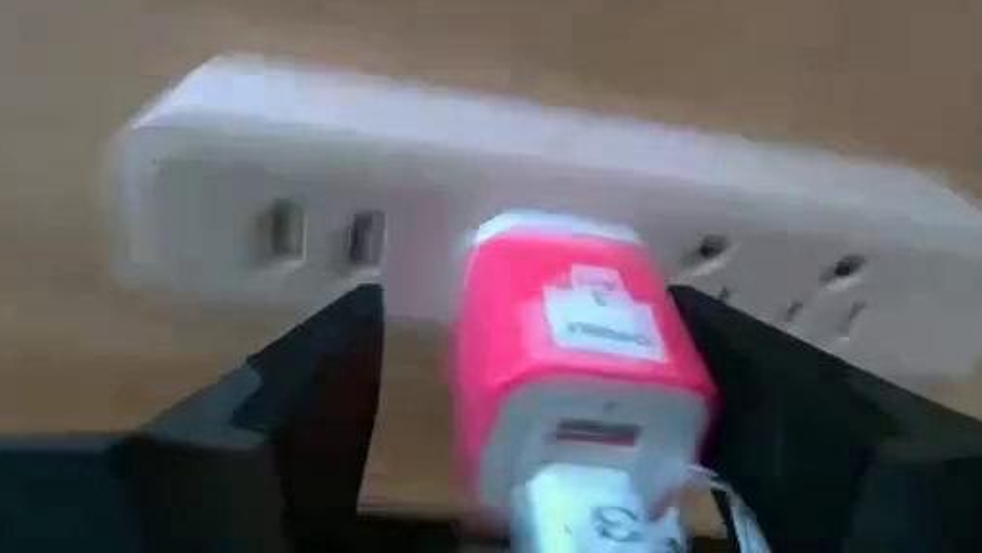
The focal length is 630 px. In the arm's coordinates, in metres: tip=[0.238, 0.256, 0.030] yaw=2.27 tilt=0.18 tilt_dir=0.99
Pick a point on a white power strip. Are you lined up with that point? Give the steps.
White power strip: pixel (249, 176)
Going straight down, the gripper lands at: (540, 314)
Offset right in the picture ≈ -0.046 m
Offset up in the picture ≈ 0.026 m
Picture right, in the arm's axes = (cos(yaw), sin(yaw)) = (cos(2.27), sin(2.27)) = (-0.644, 0.765)
Picture up, in the arm's axes = (-sin(yaw), cos(yaw)) = (-0.765, -0.644)
Move = offset right × picture right + offset up × picture up = -0.046 × (-0.644, 0.765) + 0.026 × (-0.765, -0.644) = (0.010, -0.052) m
Target = tip + move = (0.238, 0.256) + (0.010, -0.052) = (0.248, 0.204) m
Length of the move = √(0.010² + (-0.052)²) = 0.053 m
Lined up (within 0.02 m)? 0.053 ≥ 0.02, so no
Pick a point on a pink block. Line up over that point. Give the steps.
Pink block: pixel (580, 365)
Going straight down, the gripper lands at: (540, 314)
Offset right in the picture ≈ 0.000 m
Offset up in the picture ≈ 0.020 m, after correcting for the viewing angle (in raw pixels, the point is below the landing spot)
Picture right, in the arm's axes = (cos(yaw), sin(yaw)) = (cos(2.27), sin(2.27)) = (-0.644, 0.765)
Picture up, in the arm's axes = (-sin(yaw), cos(yaw)) = (-0.765, -0.644)
Move = offset right × picture right + offset up × picture up = 0.000 × (-0.644, 0.765) + 0.020 × (-0.765, -0.644) = (-0.015, -0.013) m
Target = tip + move = (0.238, 0.256) + (-0.015, -0.013) = (0.223, 0.243) m
Length of the move = √((-0.015)² + (-0.013)²) = 0.01985 m
Lined up before moving (within 0.02 m)? 0.01985 < 0.02, so yes
